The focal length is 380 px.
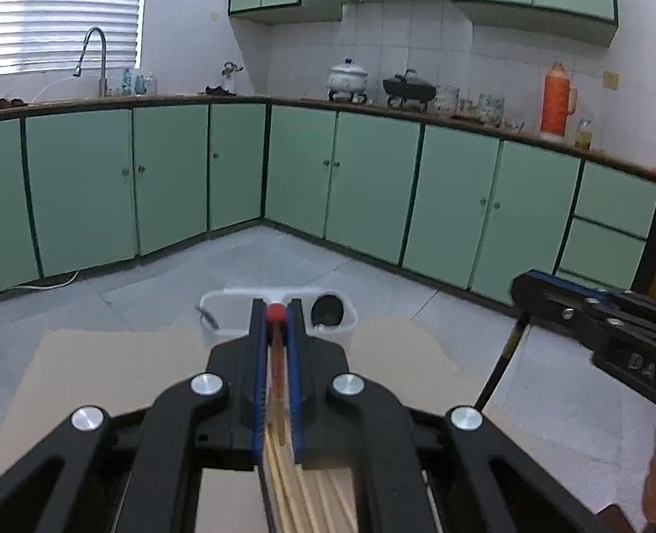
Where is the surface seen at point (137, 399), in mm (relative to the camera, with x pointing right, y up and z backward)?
(-205, -154, -370)

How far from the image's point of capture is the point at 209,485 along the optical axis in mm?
296

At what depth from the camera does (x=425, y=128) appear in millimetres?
1569

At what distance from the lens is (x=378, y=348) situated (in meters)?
0.527

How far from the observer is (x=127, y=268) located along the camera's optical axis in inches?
63.57

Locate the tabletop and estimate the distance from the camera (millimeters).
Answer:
(112, 371), 396 millimeters

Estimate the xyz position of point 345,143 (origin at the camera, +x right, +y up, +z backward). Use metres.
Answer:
(0.094, 0.608, -1.834)

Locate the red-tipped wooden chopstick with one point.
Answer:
(274, 374)

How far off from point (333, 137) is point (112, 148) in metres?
1.072

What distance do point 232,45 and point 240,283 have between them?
67.70 inches

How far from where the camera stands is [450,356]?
1.331 metres

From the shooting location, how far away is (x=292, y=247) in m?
2.074

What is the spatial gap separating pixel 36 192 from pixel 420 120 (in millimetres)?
1641

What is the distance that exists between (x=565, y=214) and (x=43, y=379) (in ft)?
5.469

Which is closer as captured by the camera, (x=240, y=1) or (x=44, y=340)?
(x=44, y=340)

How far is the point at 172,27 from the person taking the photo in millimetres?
1839

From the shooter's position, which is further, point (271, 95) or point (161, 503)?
point (271, 95)

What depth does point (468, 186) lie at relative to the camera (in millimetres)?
1544

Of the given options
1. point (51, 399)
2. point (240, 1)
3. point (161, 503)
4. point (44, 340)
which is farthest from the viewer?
point (240, 1)
